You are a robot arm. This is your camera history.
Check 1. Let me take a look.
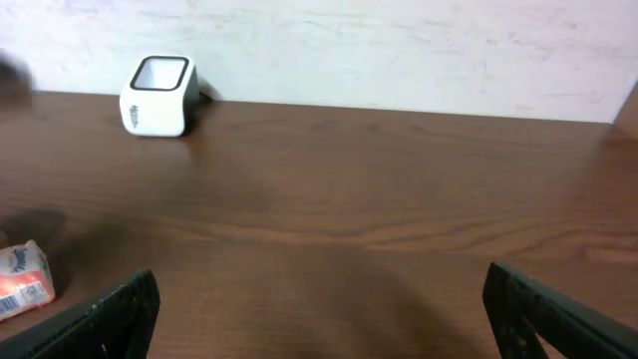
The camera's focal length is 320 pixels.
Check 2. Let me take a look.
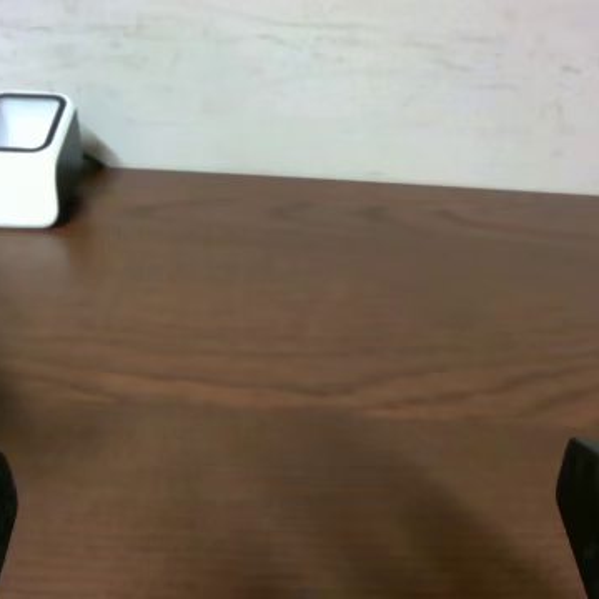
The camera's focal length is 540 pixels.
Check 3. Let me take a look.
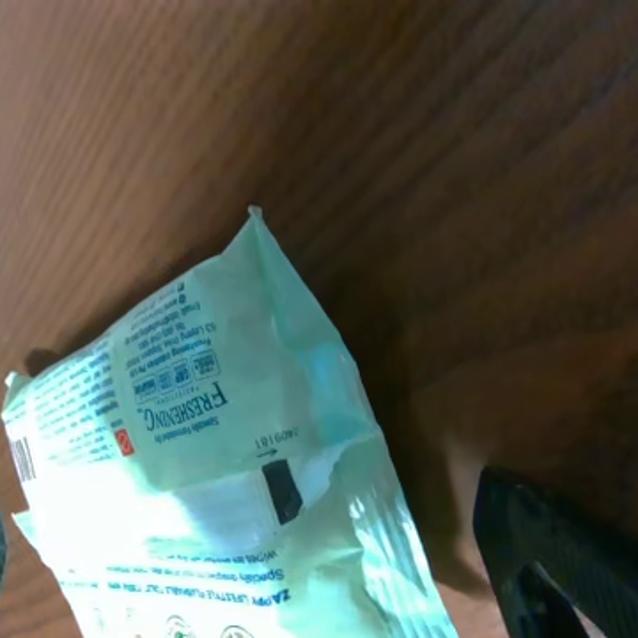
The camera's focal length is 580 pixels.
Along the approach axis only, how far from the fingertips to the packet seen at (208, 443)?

Roughly 12 mm.

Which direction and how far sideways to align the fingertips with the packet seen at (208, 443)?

Left: 5 mm.

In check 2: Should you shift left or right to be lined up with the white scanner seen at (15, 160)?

Left.

